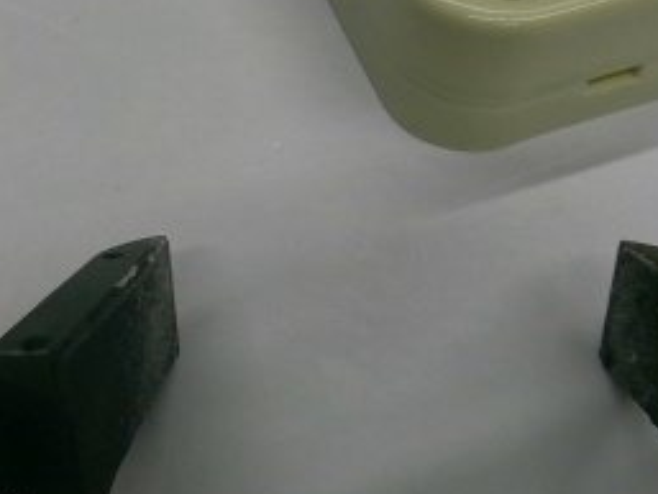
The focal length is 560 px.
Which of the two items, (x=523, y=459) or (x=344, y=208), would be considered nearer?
(x=523, y=459)

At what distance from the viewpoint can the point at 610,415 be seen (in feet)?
0.31

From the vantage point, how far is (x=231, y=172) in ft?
0.40

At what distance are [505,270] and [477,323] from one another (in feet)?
0.04

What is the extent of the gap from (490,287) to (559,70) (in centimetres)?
4.5

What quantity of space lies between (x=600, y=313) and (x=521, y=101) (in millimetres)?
45

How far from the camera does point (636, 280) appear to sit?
3.19 inches

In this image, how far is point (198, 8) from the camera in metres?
0.14

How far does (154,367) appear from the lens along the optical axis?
0.09 metres

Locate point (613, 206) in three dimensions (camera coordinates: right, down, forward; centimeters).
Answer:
(6.0, -0.9, 11.5)

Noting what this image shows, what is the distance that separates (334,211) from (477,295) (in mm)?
33

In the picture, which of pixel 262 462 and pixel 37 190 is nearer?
pixel 262 462

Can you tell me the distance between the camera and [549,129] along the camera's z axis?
123 millimetres

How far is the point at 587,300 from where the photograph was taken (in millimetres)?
105

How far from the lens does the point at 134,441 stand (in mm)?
95

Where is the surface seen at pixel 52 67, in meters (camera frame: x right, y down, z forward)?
(-0.068, -0.044, 0.136)

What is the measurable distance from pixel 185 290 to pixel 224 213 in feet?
0.06

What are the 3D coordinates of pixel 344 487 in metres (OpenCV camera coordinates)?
(0.003, 0.039, 0.091)

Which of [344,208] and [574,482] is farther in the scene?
[344,208]

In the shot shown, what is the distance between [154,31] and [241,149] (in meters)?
0.04

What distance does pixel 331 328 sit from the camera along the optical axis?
0.10 metres
